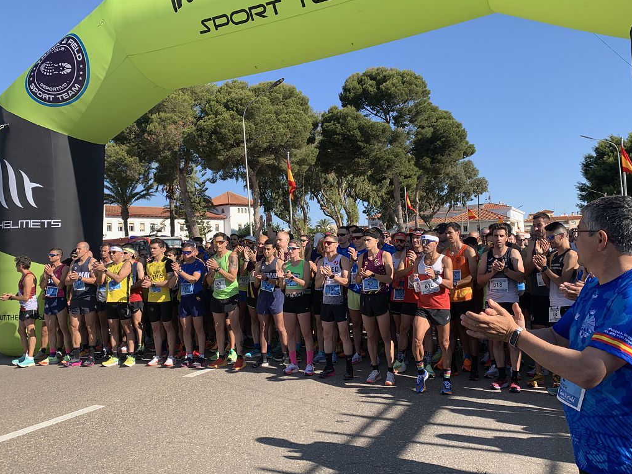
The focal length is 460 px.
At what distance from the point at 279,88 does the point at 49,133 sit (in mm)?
24473

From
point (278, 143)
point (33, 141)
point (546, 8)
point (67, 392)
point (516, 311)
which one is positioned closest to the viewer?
point (516, 311)

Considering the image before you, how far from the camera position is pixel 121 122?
26.2 feet

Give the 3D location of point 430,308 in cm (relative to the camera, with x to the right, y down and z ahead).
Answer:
(141, 88, 563)

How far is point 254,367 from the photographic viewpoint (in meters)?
6.84

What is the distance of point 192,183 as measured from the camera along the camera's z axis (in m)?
36.1

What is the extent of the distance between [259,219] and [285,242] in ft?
72.2

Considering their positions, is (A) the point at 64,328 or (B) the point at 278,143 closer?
(A) the point at 64,328

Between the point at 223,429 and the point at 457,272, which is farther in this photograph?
the point at 457,272

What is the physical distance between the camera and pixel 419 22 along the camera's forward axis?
5666 millimetres

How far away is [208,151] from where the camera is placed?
26179 mm

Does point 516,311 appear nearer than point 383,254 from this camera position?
Yes

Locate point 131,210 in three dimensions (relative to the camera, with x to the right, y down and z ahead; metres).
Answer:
(-31.84, -4.67, 78.83)

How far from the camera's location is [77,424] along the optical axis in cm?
461

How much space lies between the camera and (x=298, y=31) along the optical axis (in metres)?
6.04

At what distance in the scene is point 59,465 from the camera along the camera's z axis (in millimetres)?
3706

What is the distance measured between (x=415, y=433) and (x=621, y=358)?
9.20 ft

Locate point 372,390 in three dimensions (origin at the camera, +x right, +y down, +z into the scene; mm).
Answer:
(686, 1855, 5505)

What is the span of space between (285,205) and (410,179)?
34.6 ft

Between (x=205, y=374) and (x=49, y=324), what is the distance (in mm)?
3311

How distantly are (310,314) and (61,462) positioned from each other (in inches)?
138

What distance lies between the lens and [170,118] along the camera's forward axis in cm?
2936

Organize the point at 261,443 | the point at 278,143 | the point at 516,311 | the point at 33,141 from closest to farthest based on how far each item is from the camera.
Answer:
1. the point at 516,311
2. the point at 261,443
3. the point at 33,141
4. the point at 278,143
